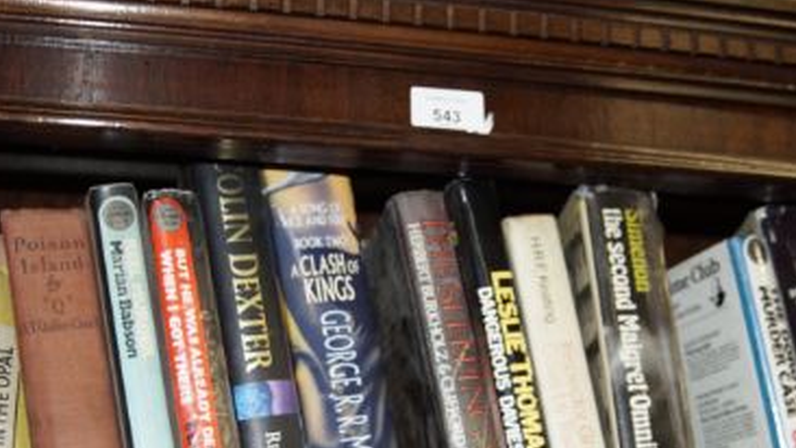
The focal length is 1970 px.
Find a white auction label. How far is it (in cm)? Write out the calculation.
Position in the image: (449, 109)
Endpoints: (409, 103), (492, 118)
Apparent size = sqrt((492 - 409)^2 + (118 - 103)^2) = 84 px
Actual size ≈ 4.8 cm
Depth = focal length * actual size / apparent size = 1970 * 4.8 / 84 = 112.6 cm
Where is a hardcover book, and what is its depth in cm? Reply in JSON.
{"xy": [262, 379], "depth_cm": 106.9}
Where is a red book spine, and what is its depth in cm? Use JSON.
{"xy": [203, 405], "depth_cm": 105.3}
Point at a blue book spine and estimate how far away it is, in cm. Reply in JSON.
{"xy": [342, 386], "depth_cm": 108.6}
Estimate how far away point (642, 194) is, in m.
1.159
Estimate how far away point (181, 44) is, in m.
1.082
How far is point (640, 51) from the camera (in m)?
1.142
